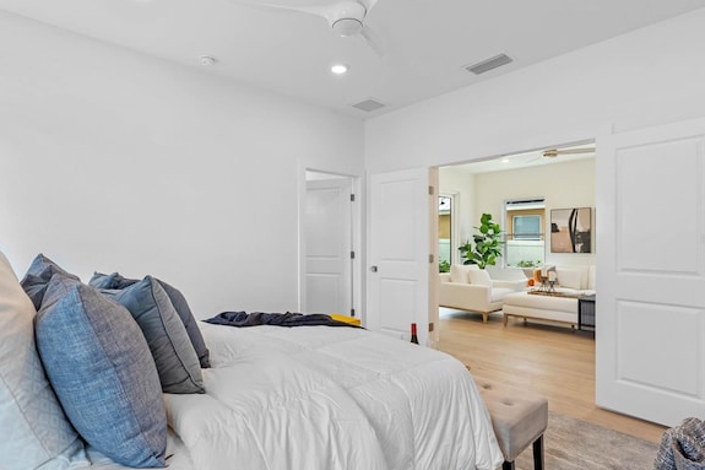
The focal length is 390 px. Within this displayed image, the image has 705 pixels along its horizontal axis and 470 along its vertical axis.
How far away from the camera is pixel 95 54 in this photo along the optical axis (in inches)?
119

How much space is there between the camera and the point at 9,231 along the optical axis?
2.63m

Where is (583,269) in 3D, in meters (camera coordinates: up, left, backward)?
(-0.60, -3.99, -6.83)

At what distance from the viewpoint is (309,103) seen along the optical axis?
4.41 meters

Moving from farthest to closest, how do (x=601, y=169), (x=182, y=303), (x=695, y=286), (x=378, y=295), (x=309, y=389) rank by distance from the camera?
1. (x=378, y=295)
2. (x=601, y=169)
3. (x=695, y=286)
4. (x=182, y=303)
5. (x=309, y=389)

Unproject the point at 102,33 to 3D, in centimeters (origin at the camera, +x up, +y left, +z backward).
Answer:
(150, 186, -296)

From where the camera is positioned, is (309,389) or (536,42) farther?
(536,42)

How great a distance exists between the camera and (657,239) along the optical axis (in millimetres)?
2759

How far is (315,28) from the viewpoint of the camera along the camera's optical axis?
9.43ft

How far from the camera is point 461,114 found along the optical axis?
4067 millimetres

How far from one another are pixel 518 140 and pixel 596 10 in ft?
3.79

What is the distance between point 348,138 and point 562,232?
5130 millimetres

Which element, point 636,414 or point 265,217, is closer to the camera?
point 636,414

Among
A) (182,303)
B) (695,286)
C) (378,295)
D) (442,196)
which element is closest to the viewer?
(182,303)

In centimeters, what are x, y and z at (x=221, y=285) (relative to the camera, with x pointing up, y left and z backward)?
(-47, 122, -365)

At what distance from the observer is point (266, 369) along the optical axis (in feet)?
4.66

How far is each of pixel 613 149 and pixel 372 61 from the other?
2.04 m

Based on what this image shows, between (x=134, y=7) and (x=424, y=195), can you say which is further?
(x=424, y=195)

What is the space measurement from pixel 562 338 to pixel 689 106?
341cm

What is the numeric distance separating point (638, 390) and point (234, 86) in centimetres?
420

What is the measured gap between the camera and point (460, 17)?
9.05ft

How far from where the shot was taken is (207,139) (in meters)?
3.61

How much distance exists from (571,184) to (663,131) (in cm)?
533
